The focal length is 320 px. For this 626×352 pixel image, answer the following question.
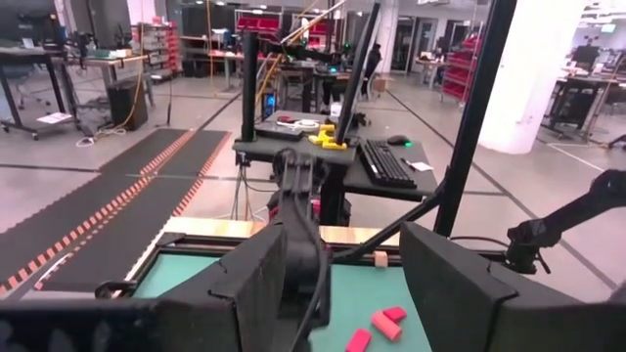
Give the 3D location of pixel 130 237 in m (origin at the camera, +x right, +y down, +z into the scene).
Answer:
(-1.264, 0.397, 2.146)

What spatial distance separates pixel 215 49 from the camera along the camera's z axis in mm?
5781

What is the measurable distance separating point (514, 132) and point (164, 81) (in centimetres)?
583.3

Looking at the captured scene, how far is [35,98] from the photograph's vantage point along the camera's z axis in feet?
13.349

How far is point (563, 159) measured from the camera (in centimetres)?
406.1

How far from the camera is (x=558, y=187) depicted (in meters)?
3.322

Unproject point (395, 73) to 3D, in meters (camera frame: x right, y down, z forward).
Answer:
(1.592, -2.095, 6.299)

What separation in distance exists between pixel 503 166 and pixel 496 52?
362.8 cm

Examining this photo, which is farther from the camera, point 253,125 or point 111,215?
point 111,215

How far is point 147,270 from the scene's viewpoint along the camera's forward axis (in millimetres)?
758

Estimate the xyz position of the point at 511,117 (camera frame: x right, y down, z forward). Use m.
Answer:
(2.425, -0.759, 3.902)

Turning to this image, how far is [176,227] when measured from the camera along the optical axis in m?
0.926

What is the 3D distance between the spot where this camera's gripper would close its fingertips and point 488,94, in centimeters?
65.7

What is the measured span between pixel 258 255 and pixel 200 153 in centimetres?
365.8

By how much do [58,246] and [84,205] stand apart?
0.512 meters

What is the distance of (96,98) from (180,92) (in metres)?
1.498

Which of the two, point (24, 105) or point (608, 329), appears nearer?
point (608, 329)

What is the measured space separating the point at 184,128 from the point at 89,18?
2.085 meters

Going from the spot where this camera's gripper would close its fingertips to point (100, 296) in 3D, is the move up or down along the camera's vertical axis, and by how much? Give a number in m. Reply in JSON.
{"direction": "down", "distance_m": 0.235}

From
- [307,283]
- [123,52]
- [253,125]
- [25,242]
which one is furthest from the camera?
[123,52]

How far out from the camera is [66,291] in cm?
170.2

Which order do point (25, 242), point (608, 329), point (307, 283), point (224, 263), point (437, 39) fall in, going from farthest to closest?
point (437, 39) → point (25, 242) → point (307, 283) → point (224, 263) → point (608, 329)

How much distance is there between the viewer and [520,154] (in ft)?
13.567

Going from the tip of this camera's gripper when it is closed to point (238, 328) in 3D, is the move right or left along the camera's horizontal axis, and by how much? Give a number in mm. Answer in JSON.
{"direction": "left", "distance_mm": 25}

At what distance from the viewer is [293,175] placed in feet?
1.384

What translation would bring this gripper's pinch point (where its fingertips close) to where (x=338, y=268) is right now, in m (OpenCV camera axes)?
(0.050, 0.212, 0.707)

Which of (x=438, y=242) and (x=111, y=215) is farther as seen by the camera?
(x=111, y=215)
